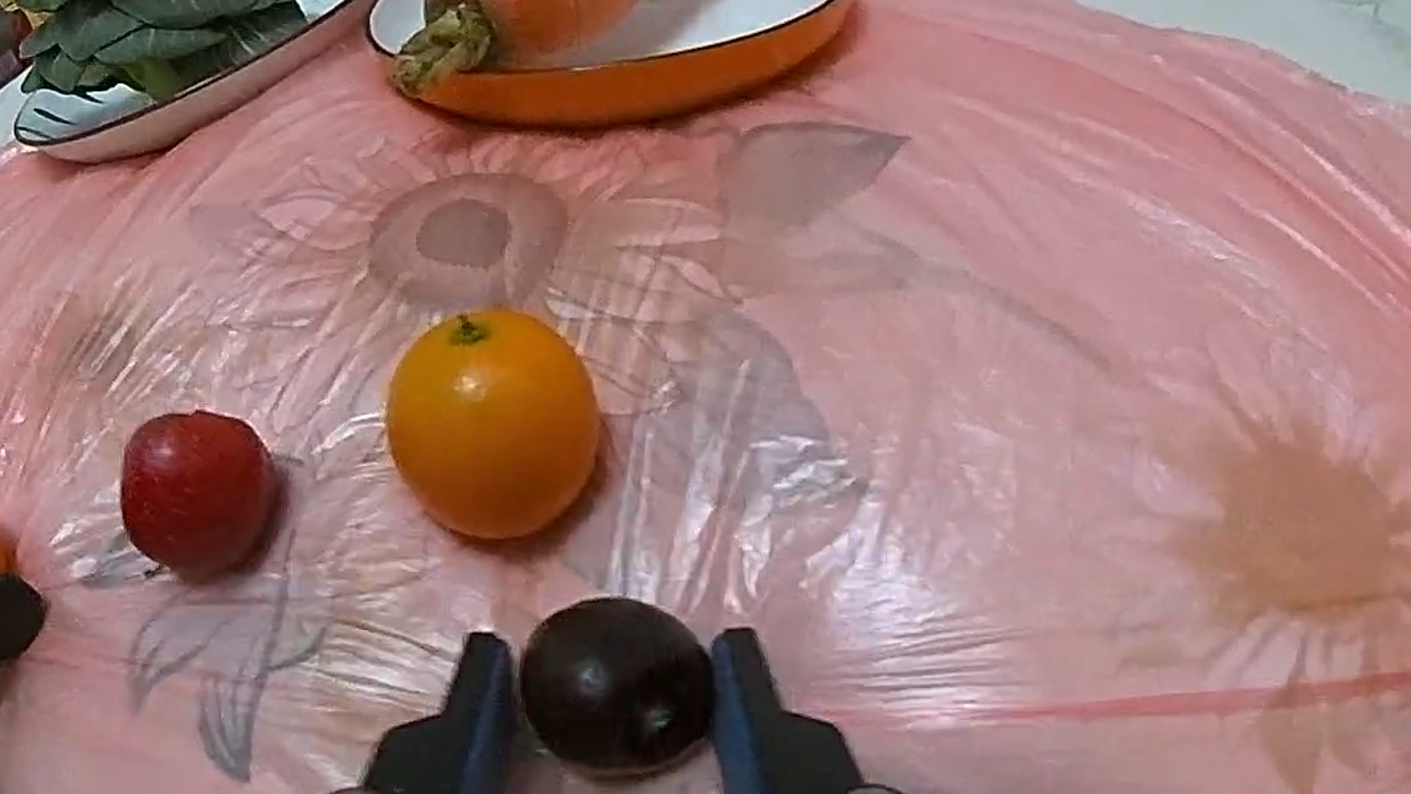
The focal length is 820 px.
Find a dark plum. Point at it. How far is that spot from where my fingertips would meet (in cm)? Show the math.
Where the fingertips would meet: at (614, 668), depth ≈ 12.9 cm
Dark plum: at (618, 700), depth ≈ 10.3 cm
Forward = object depth - fingertip depth = 10.3 - 12.9 = -2.6 cm
Right of the fingertips ≈ 0.0 cm
Down from the fingertips ≈ -0.3 cm
Distance = √(forward² + right² + down²) = √((-2.6)² + 0.0² + (-0.3)²) = 2.6 cm
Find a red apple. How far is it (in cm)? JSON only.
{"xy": [197, 491], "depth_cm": 13.1}
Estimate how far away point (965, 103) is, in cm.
19.6
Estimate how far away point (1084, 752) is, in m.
0.098
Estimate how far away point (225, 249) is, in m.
0.197
